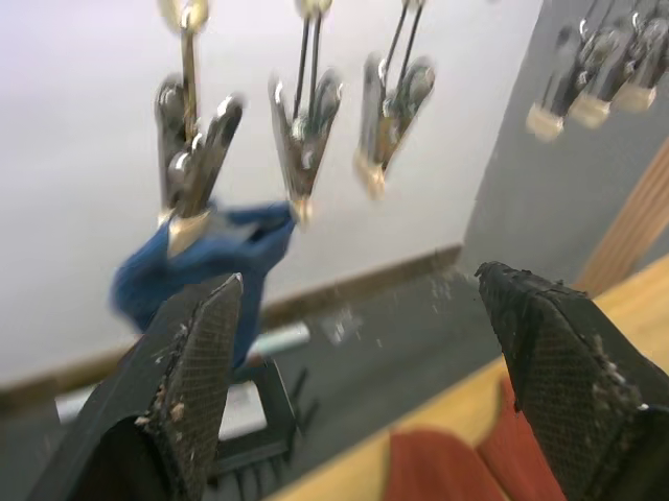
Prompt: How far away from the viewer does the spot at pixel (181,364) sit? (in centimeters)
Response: 6.2 cm

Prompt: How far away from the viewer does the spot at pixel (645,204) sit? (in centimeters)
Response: 48.3 cm

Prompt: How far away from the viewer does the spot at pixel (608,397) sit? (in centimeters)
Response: 5.9 cm

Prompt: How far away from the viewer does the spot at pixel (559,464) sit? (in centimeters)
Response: 6.9 cm

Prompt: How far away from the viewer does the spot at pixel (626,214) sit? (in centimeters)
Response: 50.5 cm

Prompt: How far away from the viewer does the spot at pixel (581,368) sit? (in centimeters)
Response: 6.4 cm

